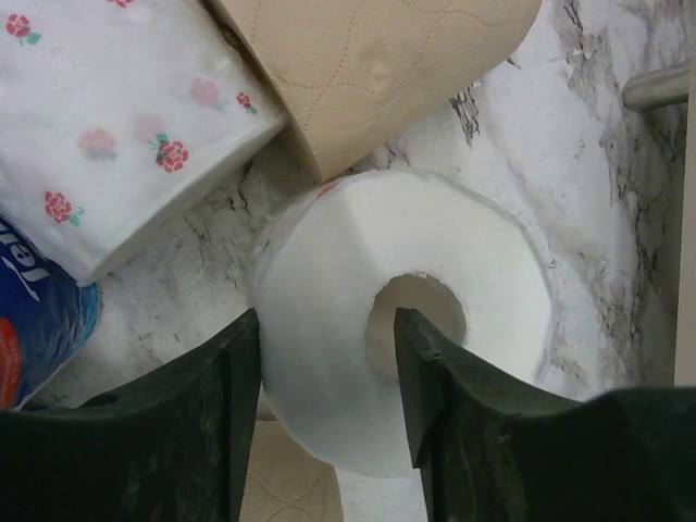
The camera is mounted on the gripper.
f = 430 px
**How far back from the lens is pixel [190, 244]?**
approx. 23.1 centimetres

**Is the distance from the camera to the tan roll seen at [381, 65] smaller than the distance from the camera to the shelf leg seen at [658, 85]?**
yes

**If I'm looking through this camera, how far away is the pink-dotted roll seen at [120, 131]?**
approx. 12.0 centimetres

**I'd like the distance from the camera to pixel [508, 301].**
approx. 14.5 centimetres

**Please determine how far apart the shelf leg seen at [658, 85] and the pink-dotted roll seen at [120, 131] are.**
approx. 30.8 centimetres

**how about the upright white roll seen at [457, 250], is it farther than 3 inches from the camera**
yes

